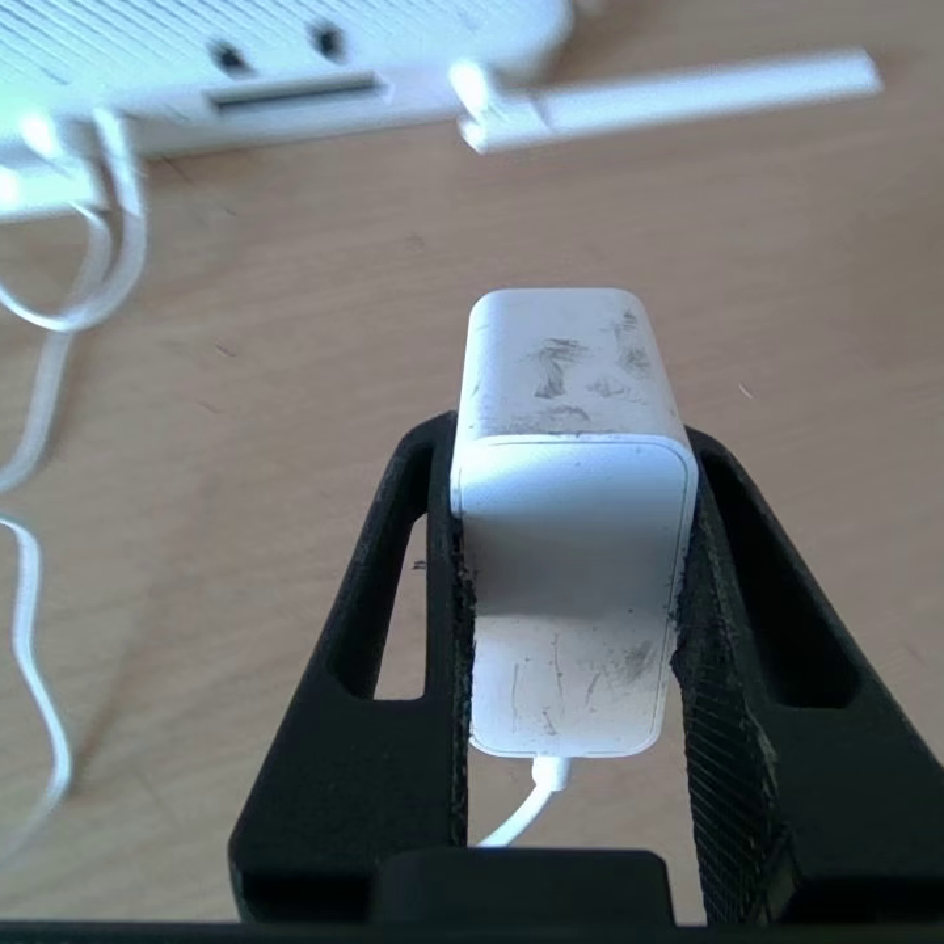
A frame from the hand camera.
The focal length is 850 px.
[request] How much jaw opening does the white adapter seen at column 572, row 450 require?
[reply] ~28 mm.
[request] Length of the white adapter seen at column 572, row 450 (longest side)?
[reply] ~72 mm.
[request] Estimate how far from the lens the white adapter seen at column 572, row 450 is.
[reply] ~101 mm.
